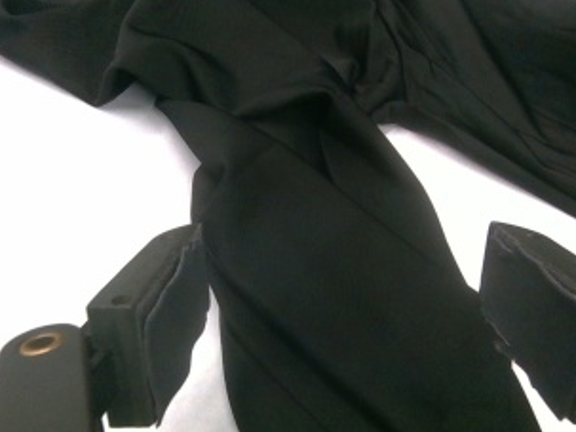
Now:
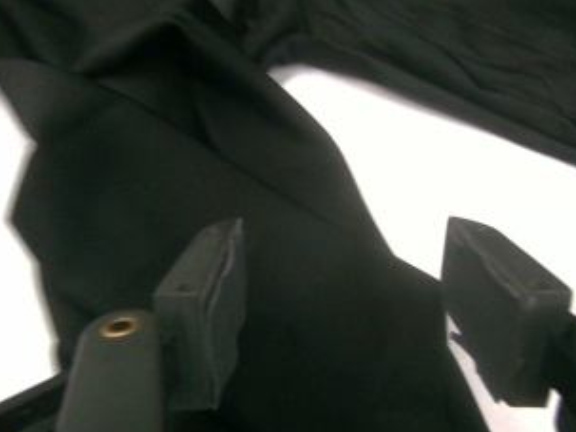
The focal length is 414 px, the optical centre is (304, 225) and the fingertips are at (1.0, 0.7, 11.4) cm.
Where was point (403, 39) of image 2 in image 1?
[480, 115]
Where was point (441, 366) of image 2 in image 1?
[500, 379]
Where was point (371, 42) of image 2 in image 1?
[457, 115]
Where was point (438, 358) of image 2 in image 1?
[493, 371]
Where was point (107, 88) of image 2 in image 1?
[262, 132]
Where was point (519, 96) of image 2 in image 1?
[572, 175]
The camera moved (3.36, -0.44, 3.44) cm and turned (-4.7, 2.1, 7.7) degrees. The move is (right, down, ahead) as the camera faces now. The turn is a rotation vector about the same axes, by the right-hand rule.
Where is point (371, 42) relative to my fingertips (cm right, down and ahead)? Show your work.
In image 1: (457, 115)
Lens distortion: small
Corrected for the turn = (457, 115) rotated by (4.7, -2.1, -7.7) degrees = (425, 60)
Disparity in x = 425 - 371 = 54 px
Pixels from centre = 425 - 304 = 121 px
Depth = (focal length × move right - pixels from centre × move ahead) / disparity = (414 × 3.36 - 121 × 3.44) / 54 = (1391.04 - 416.24) / 54 = 974.8 / 54 = 18.1 cm
Right of the camera = (x - centre x) × depth / focal length = (371 - 304) × 18.1 / 414 = 2.9 cm
Down from the camera = (y - centre y) × depth / focal length = (42 - 225) × 18.1 / 414 = -8.0 cm
From the fingertips = (right, down, depth) - fingertips = (2.9, -8.0, 18.1) - (1.0, 0.7, 11.4) = (1.9, -8.7, 6.7) cm
Would closing now pinch that exact spot? no
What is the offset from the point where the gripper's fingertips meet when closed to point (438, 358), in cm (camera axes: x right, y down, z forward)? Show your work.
In image 1: (493, 371)
Lens distortion: small
Corrected for the turn = (493, 371) rotated by (4.7, -2.1, -7.7) degrees = (486, 308)
Disparity in y = 308 - 358 = -50 px
Pixels from centre = 308 - 225 = 83 px
Depth = (focal length × move down - pixels from centre × move ahead) / disparity = (414 × (-0.44) - 83 × 3.44) / (-50) = (-182.16 - 285.52) / (-50) = -467.68 / (-50) = 9.4 cm
Right of the camera = (x - centre x) × depth / focal length = (438 - 304) × 9.4 / 414 = 3.0 cm
Down from the camera = (y - centre y) × depth / focal length = (358 - 225) × 9.4 / 414 = 3.0 cm
From the fingertips = (right, down, depth) - fingertips = (3.0, 3.0, 9.4) - (1.0, 0.7, 11.4) = (2.0, 2.3, -2.0) cm
Would closing now pinch that exact spot? maybe
